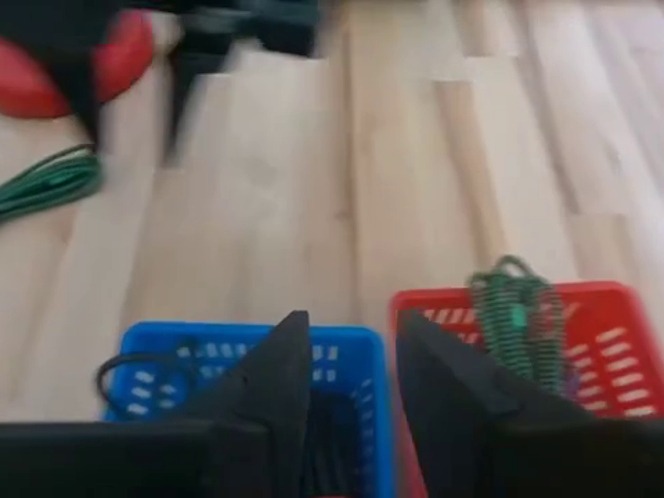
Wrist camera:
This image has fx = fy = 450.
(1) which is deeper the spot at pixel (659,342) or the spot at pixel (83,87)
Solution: the spot at pixel (659,342)
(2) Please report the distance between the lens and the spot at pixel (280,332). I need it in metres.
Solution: 0.088 m
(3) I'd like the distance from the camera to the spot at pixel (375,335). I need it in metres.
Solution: 0.194 m
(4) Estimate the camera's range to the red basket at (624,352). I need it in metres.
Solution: 0.207 m
